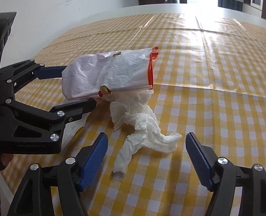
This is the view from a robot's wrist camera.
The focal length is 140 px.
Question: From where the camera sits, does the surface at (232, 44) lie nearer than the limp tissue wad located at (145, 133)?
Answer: No.

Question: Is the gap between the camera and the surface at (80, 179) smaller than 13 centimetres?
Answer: Yes.

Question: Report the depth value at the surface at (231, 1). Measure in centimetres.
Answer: 159

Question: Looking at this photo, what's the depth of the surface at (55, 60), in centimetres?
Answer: 38

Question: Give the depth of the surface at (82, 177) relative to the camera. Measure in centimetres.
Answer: 7

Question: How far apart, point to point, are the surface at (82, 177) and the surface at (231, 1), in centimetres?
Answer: 342

